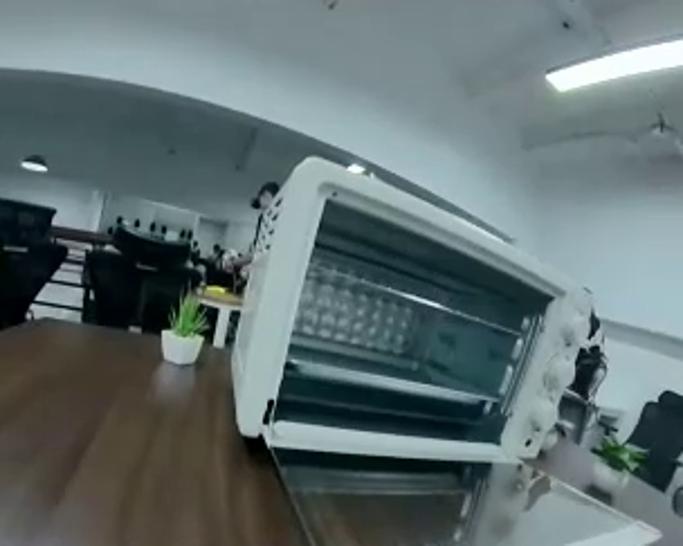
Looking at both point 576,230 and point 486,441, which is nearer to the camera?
point 486,441

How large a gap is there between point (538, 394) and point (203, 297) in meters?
2.067

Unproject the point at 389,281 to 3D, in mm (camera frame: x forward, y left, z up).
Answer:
(583, -82, -14)

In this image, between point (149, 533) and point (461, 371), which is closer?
point (149, 533)

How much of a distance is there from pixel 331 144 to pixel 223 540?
9.766ft

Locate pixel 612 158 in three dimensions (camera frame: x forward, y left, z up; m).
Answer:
(2.965, -2.623, 1.299)

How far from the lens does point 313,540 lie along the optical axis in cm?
17.8

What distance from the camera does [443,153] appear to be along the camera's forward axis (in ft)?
10.739

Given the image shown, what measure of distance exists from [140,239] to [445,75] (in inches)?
124.59

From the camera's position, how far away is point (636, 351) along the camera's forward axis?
2324 mm

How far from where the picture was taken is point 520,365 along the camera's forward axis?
1.342 feet

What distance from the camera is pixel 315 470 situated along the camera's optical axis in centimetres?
27.8

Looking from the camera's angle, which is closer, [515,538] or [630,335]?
[515,538]

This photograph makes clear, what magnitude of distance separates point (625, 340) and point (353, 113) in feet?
9.875

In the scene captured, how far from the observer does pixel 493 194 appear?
3.517 meters

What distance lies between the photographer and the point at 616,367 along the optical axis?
2.427 meters

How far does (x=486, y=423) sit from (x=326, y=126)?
283.4cm

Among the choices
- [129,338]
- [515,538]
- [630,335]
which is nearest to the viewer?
[515,538]

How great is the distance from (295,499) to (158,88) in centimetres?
296.7

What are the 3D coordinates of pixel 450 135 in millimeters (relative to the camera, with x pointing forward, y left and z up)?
(3282, -1026, 1352)

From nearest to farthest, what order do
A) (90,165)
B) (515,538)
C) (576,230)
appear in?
1. (515,538)
2. (576,230)
3. (90,165)

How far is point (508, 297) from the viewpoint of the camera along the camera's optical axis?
44.8cm

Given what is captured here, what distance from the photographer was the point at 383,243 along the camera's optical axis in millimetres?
384
